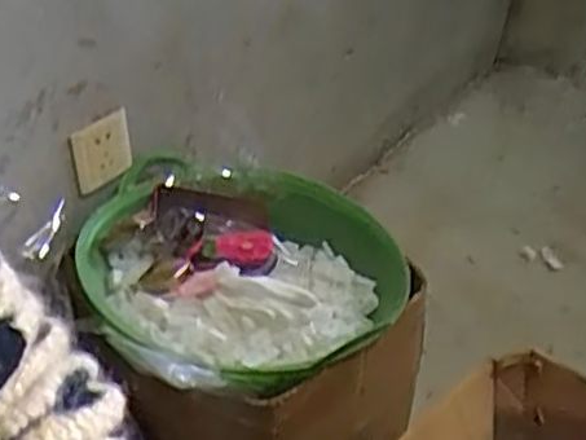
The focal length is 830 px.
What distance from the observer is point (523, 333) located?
4.613 feet

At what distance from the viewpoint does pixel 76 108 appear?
0.995 m

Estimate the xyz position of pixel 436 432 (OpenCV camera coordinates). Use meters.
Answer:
(0.146, 0.216, 0.838)

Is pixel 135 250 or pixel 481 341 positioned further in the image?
pixel 481 341

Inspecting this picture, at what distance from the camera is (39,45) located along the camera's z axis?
0.930 m

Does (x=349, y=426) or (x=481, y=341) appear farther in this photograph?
(x=481, y=341)

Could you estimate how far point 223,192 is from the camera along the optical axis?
3.813ft

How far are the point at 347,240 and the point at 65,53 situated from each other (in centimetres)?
42.2

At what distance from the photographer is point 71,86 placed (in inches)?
37.31

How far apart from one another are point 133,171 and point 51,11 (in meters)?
0.238

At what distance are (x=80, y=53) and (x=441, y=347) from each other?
75.1 cm

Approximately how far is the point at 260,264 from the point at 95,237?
21.7 cm

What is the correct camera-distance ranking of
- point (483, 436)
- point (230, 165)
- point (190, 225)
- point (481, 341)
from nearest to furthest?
1. point (483, 436)
2. point (190, 225)
3. point (230, 165)
4. point (481, 341)

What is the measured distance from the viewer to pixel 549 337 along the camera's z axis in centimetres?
142.3

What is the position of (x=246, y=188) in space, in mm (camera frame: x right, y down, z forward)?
(-64, -44, 1155)

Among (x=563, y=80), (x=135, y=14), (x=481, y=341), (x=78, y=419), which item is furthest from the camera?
(x=563, y=80)

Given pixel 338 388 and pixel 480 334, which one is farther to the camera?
pixel 480 334

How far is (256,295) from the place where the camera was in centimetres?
95.4

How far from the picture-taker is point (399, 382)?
1.014 m

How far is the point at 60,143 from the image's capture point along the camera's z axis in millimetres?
986

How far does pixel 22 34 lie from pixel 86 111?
129 mm

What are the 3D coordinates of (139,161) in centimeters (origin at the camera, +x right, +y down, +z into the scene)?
(-19.6, -7.5, 106.7)

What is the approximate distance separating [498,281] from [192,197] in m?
0.636
